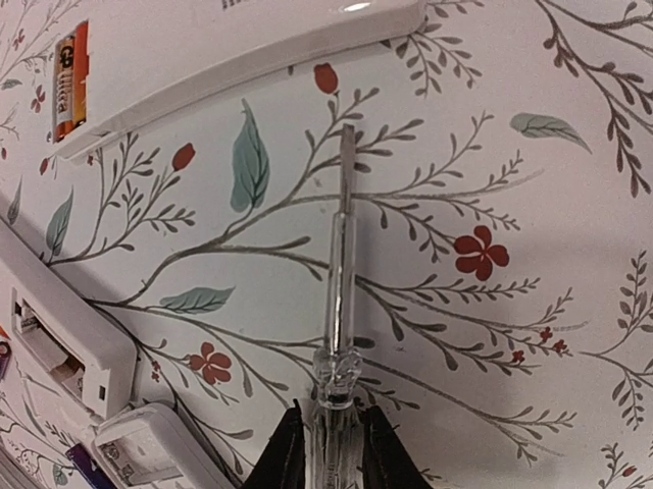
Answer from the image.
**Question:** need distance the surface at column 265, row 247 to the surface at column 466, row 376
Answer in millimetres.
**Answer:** The direct distance between the surface at column 265, row 247 and the surface at column 466, row 376 works out to 67 mm.

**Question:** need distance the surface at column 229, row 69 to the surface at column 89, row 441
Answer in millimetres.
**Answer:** The direct distance between the surface at column 229, row 69 and the surface at column 89, row 441 works out to 180 mm.

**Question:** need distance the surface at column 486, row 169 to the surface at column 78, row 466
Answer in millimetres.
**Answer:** The direct distance between the surface at column 486, row 169 and the surface at column 78, row 466 works out to 219 mm.

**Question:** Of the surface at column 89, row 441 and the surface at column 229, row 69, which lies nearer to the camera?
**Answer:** Of the surface at column 89, row 441 and the surface at column 229, row 69, the camera is closer to the surface at column 229, row 69.

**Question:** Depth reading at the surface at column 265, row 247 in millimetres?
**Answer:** The range from the camera to the surface at column 265, row 247 is 96 mm.

